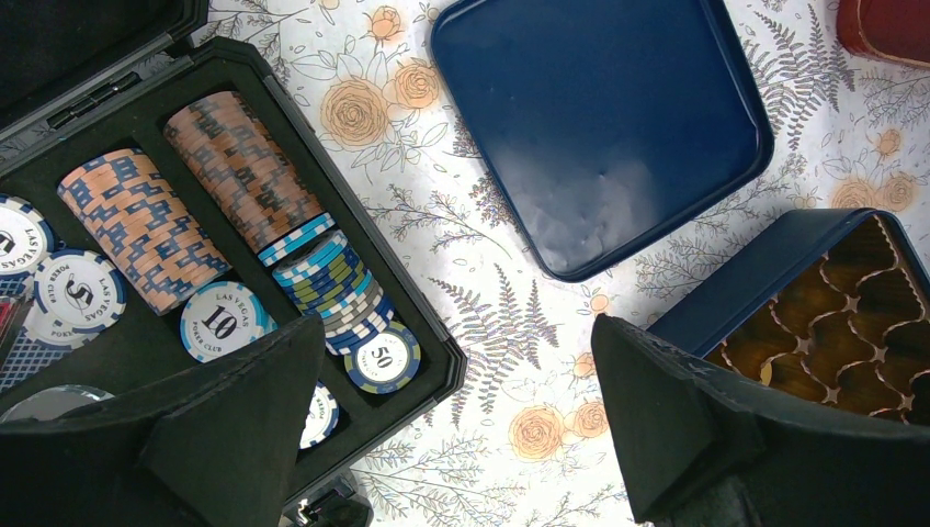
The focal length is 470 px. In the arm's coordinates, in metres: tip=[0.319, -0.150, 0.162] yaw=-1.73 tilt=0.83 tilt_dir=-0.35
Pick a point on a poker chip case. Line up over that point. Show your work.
Poker chip case: at (104, 110)
Spot straight below the gripper: (424, 291)
Offset right in the image ≈ -0.145 m
Offset up in the image ≈ 0.085 m
Image right, in the arm's axes = (cos(yaw), sin(yaw)) = (cos(-1.73), sin(-1.73)) = (-0.159, -0.987)
Image up, in the arm's axes = (-sin(yaw), cos(yaw)) = (0.987, -0.159)
Move = offset right * image right + offset up * image up = -0.145 * (-0.159, -0.987) + 0.085 * (0.987, -0.159) = (0.107, 0.130) m
Target = tip + move = (0.319, -0.150) + (0.107, 0.130) = (0.426, -0.020) m
Distance to move = sqrt(0.107^2 + 0.130^2) = 0.168 m
Lined up before moving (within 0.02 m)? 0.168 >= 0.02, so no
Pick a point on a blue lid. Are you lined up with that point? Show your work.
Blue lid: at (605, 93)
Spot straight below the gripper: (424, 291)
Offset right in the image ≈ 0.122 m
Offset up in the image ≈ 0.122 m
Image right, in the arm's axes = (cos(yaw), sin(yaw)) = (cos(-1.73), sin(-1.73)) = (-0.159, -0.987)
Image up, in the arm's axes = (-sin(yaw), cos(yaw)) = (0.987, -0.159)
Move = offset right * image right + offset up * image up = 0.122 * (-0.159, -0.987) + 0.122 * (0.987, -0.159) = (0.101, -0.140) m
Target = tip + move = (0.319, -0.150) + (0.101, -0.140) = (0.420, -0.290) m
Distance to move = sqrt(0.101^2 + (-0.140)^2) = 0.173 m
Lined up (within 0.02 m)? 0.173 >= 0.02, so no
